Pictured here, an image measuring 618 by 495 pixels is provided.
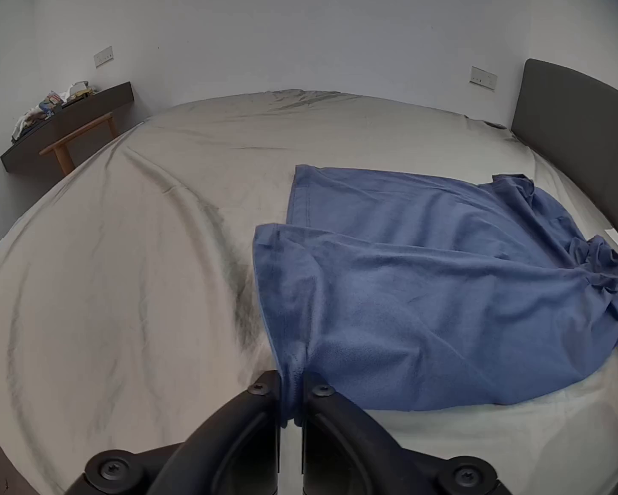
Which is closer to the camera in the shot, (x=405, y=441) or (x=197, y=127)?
(x=405, y=441)

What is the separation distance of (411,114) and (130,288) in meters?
1.046

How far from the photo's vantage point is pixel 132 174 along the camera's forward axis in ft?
1.413

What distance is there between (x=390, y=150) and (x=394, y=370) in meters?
0.468

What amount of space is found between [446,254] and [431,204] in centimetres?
12.0

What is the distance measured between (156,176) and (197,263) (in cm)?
28.9

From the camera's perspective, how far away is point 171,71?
0.988 m

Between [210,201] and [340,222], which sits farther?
[210,201]

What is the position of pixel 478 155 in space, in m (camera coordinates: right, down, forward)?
(0.478, -0.267, 0.553)

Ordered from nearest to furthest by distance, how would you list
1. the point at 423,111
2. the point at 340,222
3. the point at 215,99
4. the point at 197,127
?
the point at 340,222
the point at 197,127
the point at 423,111
the point at 215,99

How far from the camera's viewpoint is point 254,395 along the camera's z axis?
75mm

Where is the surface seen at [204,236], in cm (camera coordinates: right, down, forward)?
(-12.3, -1.4, 26.9)

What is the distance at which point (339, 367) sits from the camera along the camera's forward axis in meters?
0.136

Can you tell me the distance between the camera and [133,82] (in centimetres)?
99.8

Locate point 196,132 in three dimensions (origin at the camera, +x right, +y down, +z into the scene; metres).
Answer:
(-0.320, -0.343, 0.612)

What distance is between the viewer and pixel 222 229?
28.0cm

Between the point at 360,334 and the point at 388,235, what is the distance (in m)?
0.152

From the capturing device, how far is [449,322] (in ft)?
0.579

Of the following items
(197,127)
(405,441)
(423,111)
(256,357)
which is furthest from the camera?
(423,111)

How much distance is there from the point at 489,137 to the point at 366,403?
3.602 ft

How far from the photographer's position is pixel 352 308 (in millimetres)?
174

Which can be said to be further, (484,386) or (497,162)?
(497,162)

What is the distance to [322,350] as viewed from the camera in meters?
0.137
